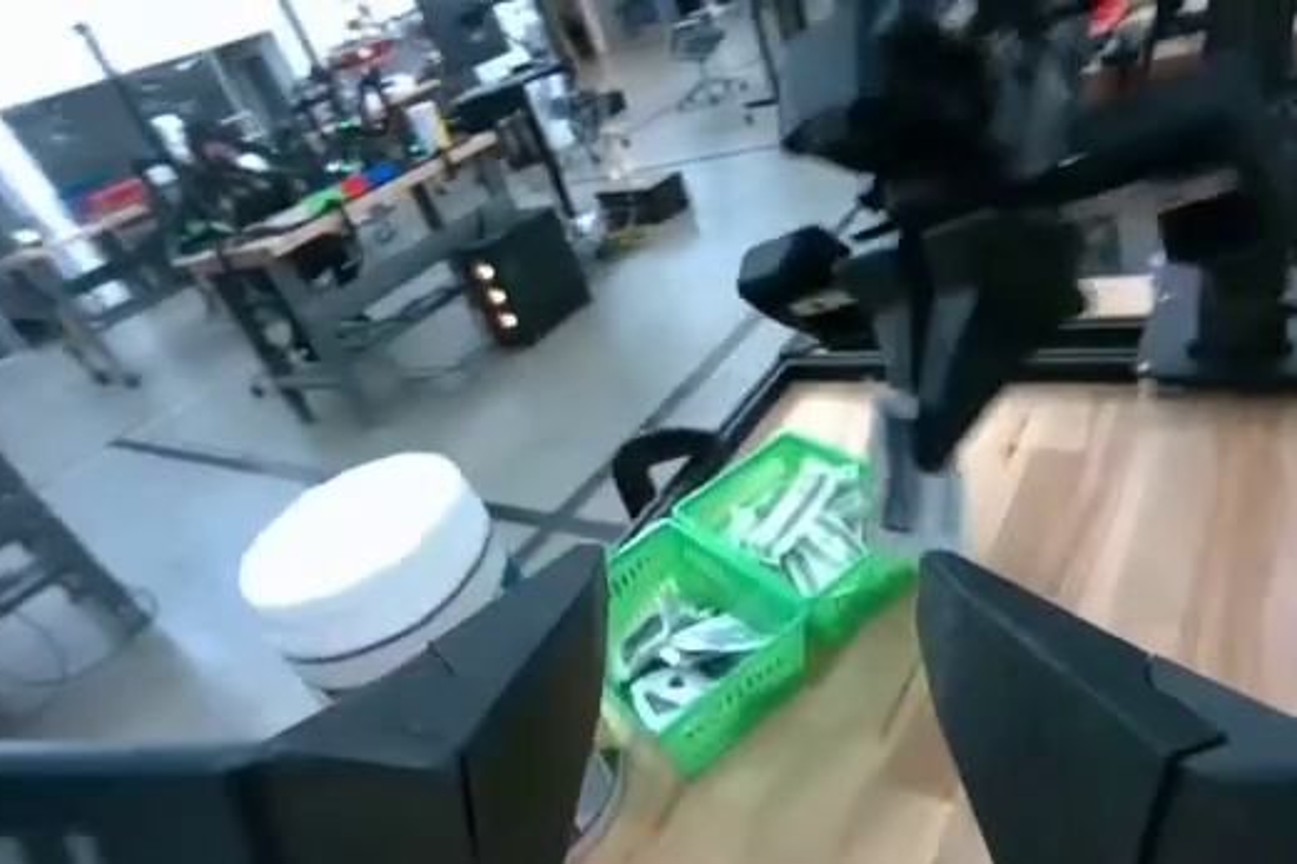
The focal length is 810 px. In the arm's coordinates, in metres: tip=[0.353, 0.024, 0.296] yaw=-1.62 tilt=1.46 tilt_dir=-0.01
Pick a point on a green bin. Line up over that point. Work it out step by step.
Green bin: pixel (738, 586)
Where the gripper would land: below the picture
Error right in the picture ≈ -0.054 m
Error up in the picture ≈ 0.321 m
Picture right, in the arm's axes = (cos(yaw), sin(yaw)) = (cos(-1.62), sin(-1.62)) = (-0.049, -0.999)
Picture up, in the arm's axes = (-sin(yaw), cos(yaw)) = (0.999, -0.049)
Move = error right × picture right + error up × picture up = -0.054 × (-0.049, -0.999) + 0.321 × (0.999, -0.049) = (0.323, 0.038) m
Target = tip + move = (0.353, 0.024) + (0.323, 0.038) = (0.676, 0.062) m
Length of the move = √(0.323² + 0.038²) = 0.325 m
Lined up to begin with (within 0.02 m)? 0.325 ≥ 0.02, so no
